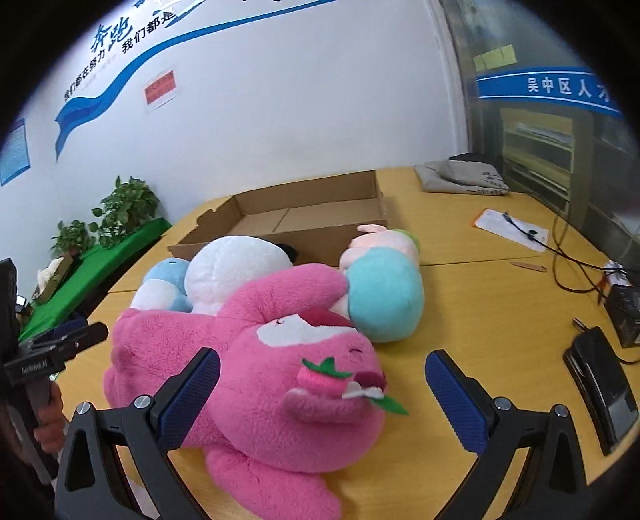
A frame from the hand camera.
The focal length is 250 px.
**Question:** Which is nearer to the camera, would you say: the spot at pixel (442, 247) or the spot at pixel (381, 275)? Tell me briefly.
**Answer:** The spot at pixel (381, 275), I think.

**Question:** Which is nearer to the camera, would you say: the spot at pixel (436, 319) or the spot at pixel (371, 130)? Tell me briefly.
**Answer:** The spot at pixel (436, 319), I think.

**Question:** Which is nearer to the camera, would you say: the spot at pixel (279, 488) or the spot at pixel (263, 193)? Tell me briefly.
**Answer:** The spot at pixel (279, 488), I think.

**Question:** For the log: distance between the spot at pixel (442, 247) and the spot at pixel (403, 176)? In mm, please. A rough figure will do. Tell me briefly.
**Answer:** About 554 millimetres apart.

